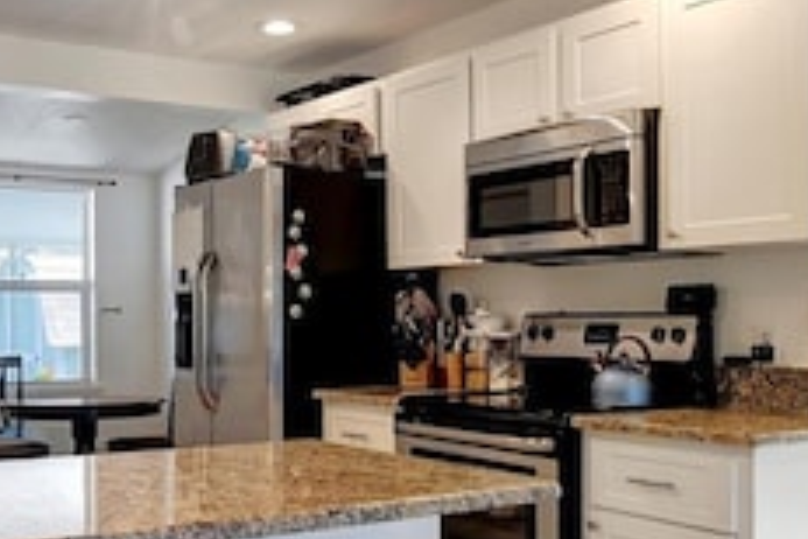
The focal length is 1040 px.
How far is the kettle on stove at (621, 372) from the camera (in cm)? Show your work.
Edges: (621, 334), (621, 410)
Physical size ≈ 23.3 cm
Size in the image = 410 - 334 = 76 px
Depth = focal length * physical size / size in the image = 1040 * 23.3 / 76 = 318.8 cm
